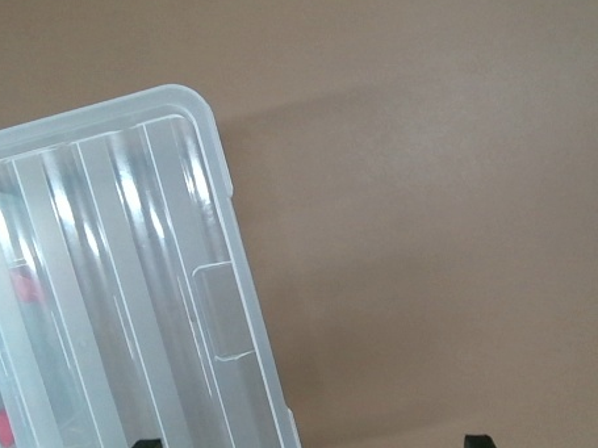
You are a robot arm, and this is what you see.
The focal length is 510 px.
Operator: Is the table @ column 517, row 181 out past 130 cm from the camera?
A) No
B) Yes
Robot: A)
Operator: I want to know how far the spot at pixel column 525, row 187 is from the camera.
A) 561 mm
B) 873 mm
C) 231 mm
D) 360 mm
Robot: A)
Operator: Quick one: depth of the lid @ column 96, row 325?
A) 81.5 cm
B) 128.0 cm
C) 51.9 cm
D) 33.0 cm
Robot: C)
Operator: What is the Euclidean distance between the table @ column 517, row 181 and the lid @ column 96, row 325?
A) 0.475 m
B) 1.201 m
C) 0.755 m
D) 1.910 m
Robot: A)
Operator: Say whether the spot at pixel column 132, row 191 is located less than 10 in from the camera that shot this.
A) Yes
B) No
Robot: B)
